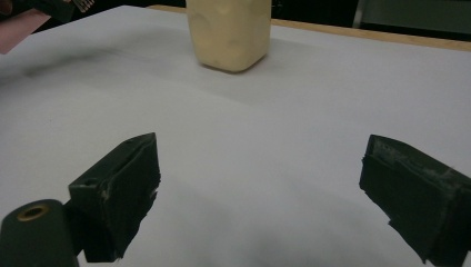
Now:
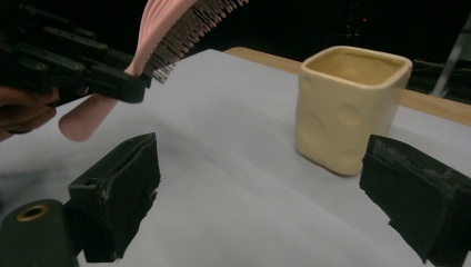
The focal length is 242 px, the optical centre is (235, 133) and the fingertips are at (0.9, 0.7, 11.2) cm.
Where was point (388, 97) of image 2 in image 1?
out of view
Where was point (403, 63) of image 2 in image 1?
out of view
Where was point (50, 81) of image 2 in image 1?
out of view
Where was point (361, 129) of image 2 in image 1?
[234, 13]
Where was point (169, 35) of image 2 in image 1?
out of view
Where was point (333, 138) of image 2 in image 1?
[218, 33]
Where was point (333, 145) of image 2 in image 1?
[219, 40]
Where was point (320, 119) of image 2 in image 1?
[204, 16]
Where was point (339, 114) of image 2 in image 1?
[216, 5]
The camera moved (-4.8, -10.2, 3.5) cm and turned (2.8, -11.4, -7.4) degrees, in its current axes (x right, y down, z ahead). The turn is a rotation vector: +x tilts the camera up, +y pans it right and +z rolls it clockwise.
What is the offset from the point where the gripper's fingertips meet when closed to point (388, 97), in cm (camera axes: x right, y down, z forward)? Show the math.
In image 1: out of view, so can't triangulate
Estimated depth: about 20.4 cm
Right of the camera = (x - centre x) * depth / focal length = (388 - 235) * 20.4 / 242 = 12.9 cm
Down from the camera = (y - centre y) * depth / focal length = (97 - 133) * 20.4 / 242 = -3.0 cm
From the fingertips = (right, down, depth) - fingertips = (12.9, -3.0, 20.4) - (0.9, 0.7, 11.2) = (12.0, -3.7, 9.2) cm
Is that point where the fingertips would close? no
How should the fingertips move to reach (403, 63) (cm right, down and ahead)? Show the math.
In image 1: out of view, so can't triangulate
Estimated depth: about 22.6 cm
Right of the camera: about 15.9 cm
Down from the camera: about -6.5 cm
From the fingertips = (right, down, depth) - fingertips = (15.9, -6.5, 22.6) - (0.9, 0.7, 11.2) = (15.0, -7.2, 11.4) cm
Is that point where the fingertips would close? no
